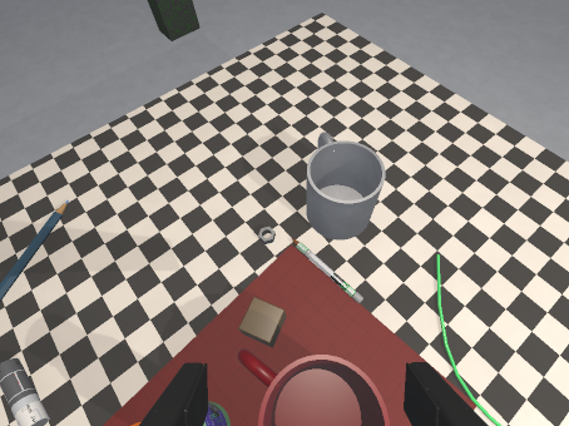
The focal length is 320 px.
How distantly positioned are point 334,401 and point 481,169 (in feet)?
1.025

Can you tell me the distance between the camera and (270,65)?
497mm

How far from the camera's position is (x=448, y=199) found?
36.0cm

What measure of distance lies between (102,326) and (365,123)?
386 millimetres

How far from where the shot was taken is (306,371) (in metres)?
0.275

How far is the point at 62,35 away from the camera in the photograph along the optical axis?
1733mm

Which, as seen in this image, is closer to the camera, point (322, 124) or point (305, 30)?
point (322, 124)

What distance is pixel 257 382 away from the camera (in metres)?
0.276

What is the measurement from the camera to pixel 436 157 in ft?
1.285

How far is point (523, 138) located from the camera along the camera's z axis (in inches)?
15.72

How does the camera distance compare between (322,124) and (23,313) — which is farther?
(322,124)

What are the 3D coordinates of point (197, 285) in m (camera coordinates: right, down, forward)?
(-0.089, 0.074, 0.326)

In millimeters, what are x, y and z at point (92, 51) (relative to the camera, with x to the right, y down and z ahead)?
(-970, -812, 1647)

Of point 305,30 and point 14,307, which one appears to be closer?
point 14,307

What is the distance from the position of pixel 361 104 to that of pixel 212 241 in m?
0.279

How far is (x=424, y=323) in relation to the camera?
11.55 inches

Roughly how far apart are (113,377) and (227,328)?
10.8 centimetres
